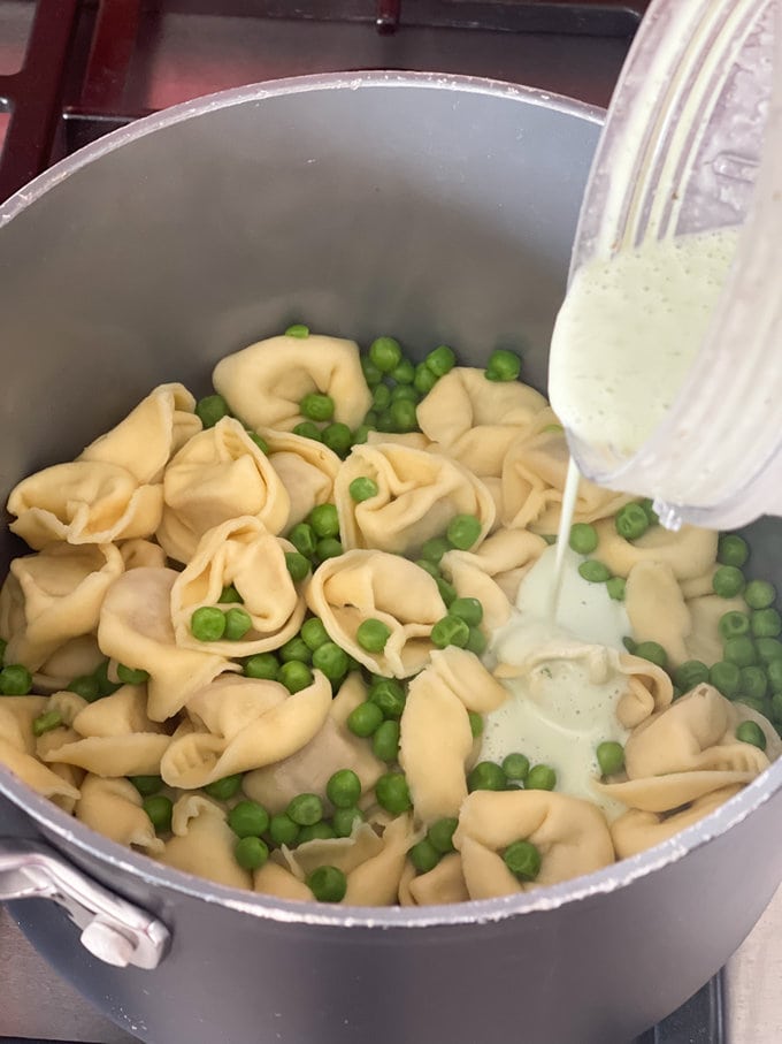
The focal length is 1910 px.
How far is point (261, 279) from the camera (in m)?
0.519
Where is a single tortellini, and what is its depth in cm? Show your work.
Position in the image: (244, 729)
Opposite edges: (160, 766), (330, 690)
Size in pixels = √((330 − 160)² + (766 − 690)²) = 186 px
Physical size ≈ 4.6 cm
Depth = focal length × physical size / size in pixels = 1910 × 4.6 / 186 = 47.2 cm
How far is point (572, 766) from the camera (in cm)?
47.9
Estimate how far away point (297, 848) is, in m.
0.460
